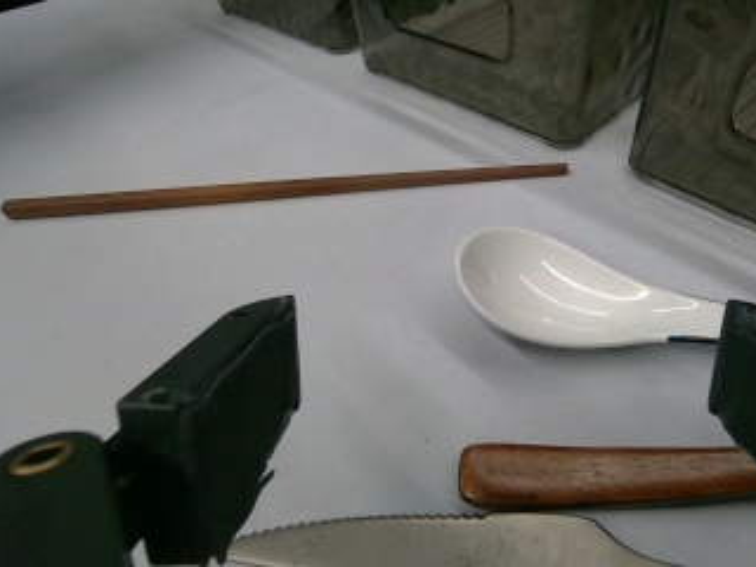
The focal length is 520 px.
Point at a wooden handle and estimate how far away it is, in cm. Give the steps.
Pixel: (518, 478)
Edges: (616, 450), (616, 504)
Size in pixels = 504 - 450 = 54 px
True size: about 1.3 cm
Distance = focal length * true size / size in pixels = 520 * 1.3 / 54 = 12.5 cm
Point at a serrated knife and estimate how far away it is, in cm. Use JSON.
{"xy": [499, 539], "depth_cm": 12.2}
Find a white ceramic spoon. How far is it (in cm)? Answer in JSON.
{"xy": [565, 303], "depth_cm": 16.3}
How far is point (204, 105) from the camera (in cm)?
29.2
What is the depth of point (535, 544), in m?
0.120
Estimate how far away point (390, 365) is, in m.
0.161
